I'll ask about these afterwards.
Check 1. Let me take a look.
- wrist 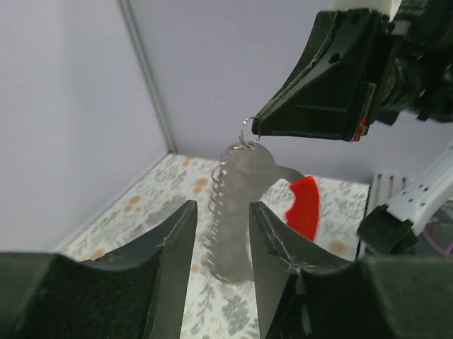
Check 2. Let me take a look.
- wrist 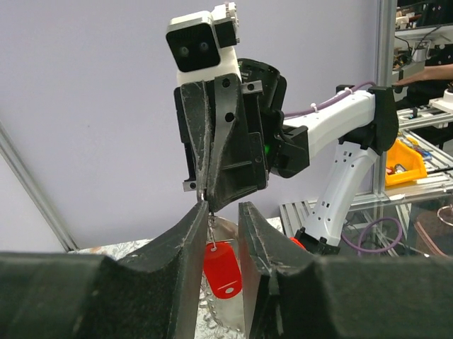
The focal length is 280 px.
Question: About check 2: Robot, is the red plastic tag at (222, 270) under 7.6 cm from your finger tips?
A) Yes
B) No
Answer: A)

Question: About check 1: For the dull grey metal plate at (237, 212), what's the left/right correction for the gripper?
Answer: Right by 1.2 cm.

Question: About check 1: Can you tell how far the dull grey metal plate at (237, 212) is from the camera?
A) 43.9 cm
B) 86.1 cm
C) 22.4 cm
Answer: C)

